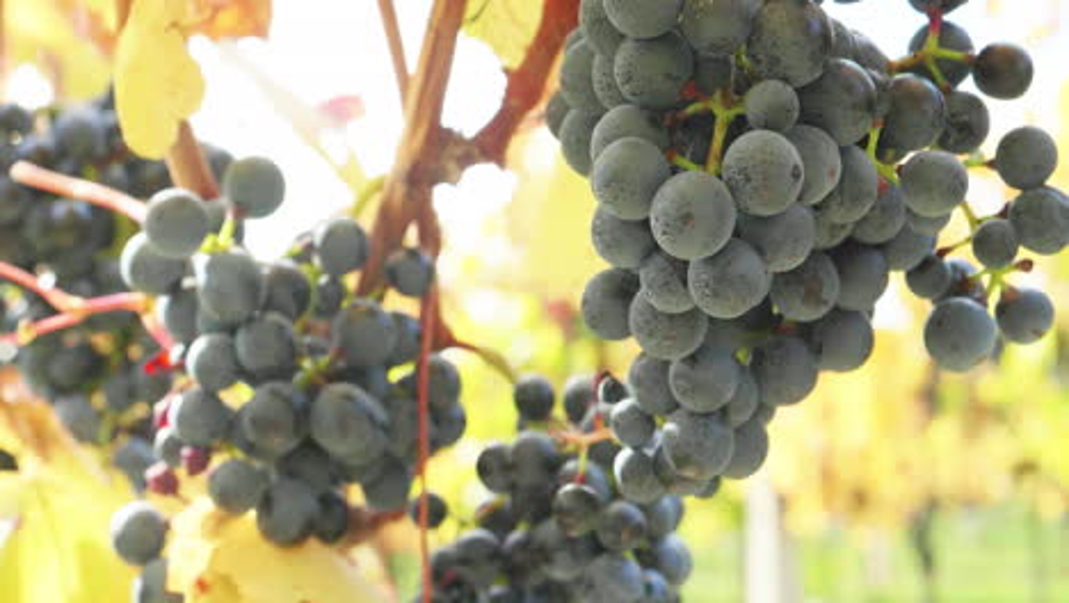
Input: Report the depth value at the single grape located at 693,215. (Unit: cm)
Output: Approximately 25.5 cm.
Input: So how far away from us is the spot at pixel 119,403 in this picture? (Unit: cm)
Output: It's about 41.9 cm away.
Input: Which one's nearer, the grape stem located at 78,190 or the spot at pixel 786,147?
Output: The spot at pixel 786,147 sits closer.
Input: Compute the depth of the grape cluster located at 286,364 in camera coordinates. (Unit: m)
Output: The depth is 0.328 m.
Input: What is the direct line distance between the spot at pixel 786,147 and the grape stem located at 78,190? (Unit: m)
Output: I'd say 0.178 m.
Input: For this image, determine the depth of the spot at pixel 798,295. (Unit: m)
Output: Around 0.278 m.
